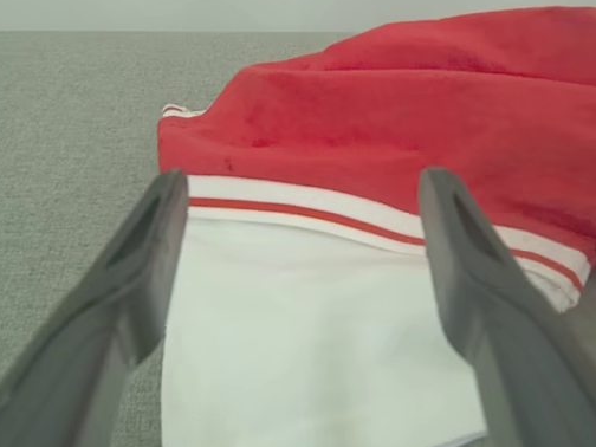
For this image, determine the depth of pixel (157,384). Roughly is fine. Maybe 19cm.
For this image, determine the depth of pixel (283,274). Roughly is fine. Maybe 22cm.
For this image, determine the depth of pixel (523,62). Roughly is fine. Maybe 23cm.
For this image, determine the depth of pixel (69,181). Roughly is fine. Maybe 26cm.
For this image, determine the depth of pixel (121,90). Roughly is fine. Maybe 33cm.
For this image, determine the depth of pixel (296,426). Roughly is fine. Maybe 18cm.
